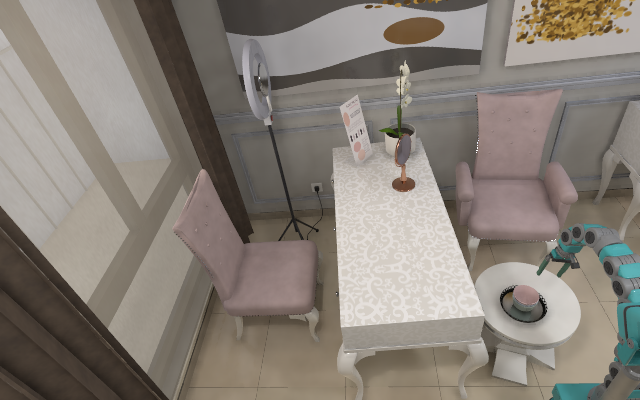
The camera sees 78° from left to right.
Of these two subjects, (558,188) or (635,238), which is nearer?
(558,188)

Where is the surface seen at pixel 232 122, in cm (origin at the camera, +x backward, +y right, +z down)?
(-275.3, -60.7, -53.8)

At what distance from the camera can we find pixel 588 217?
2862 millimetres

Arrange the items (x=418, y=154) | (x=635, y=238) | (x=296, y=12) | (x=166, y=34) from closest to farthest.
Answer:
(x=166, y=34) < (x=296, y=12) < (x=418, y=154) < (x=635, y=238)

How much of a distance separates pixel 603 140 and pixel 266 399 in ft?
8.933

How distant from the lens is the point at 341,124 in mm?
2712

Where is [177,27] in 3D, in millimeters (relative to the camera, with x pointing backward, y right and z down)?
(-2168, -779, -943)

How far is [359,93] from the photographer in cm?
256.8

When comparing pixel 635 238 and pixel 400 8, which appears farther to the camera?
pixel 635 238

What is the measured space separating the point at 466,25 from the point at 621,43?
0.887m

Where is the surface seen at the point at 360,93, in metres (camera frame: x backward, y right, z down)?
(-2.567, 0.262, -0.689)

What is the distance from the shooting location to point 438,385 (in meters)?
2.130

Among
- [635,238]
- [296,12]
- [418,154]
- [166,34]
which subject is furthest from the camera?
[635,238]

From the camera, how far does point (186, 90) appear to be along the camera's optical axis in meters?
2.267

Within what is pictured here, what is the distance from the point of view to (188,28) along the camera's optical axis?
2.364m

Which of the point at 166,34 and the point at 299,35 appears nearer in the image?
the point at 166,34

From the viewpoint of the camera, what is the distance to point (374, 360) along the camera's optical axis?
2286 millimetres

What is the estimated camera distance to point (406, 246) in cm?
191.6

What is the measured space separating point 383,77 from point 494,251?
141.5cm

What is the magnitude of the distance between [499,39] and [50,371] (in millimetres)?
2603

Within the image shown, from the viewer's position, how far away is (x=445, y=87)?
2.506 m

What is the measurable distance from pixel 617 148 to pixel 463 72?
1186 mm

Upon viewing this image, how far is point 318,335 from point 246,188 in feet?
4.254
